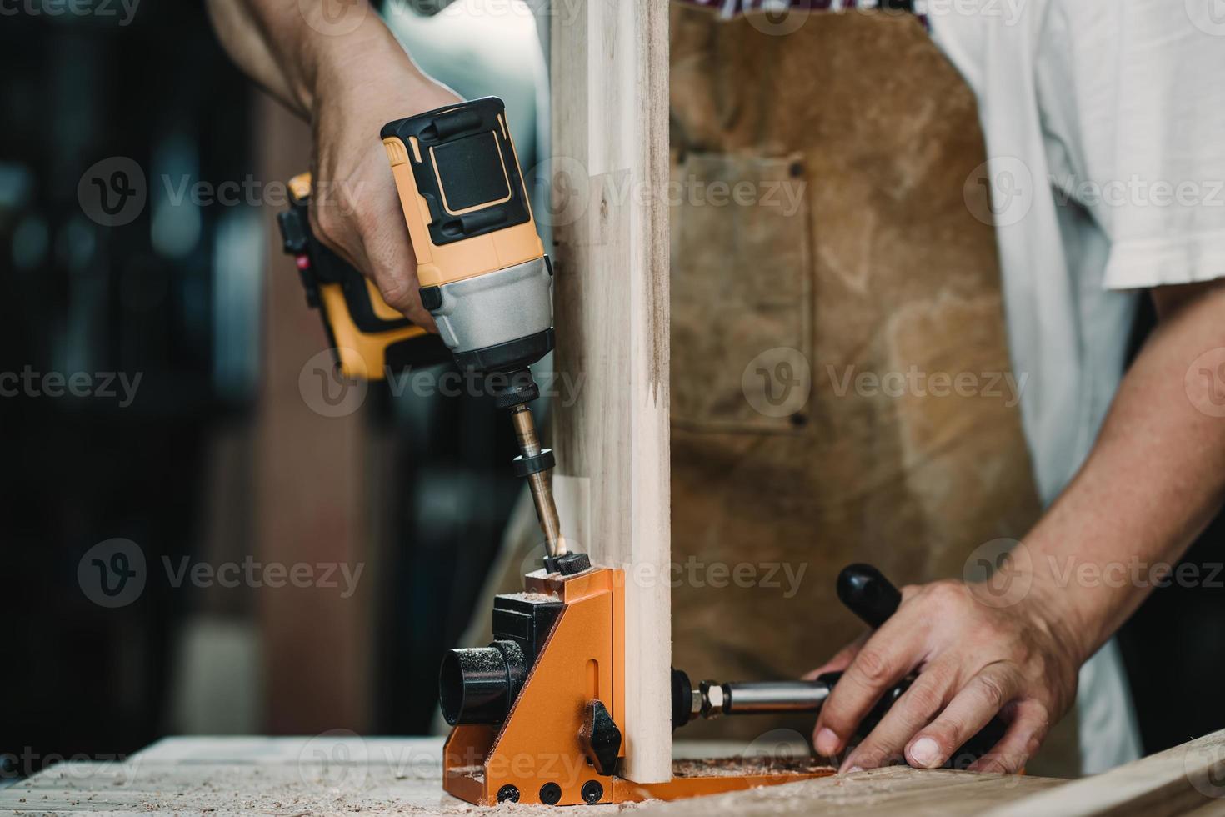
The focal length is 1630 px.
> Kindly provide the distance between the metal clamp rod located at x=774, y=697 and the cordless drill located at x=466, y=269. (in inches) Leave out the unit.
11.2
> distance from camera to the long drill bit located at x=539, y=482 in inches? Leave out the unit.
32.4
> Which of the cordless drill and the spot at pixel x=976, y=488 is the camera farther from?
spot at pixel x=976, y=488
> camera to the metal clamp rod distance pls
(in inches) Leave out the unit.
34.4
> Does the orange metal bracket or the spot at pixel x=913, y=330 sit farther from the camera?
spot at pixel x=913, y=330
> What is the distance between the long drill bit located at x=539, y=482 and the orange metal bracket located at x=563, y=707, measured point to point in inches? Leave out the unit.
4.5
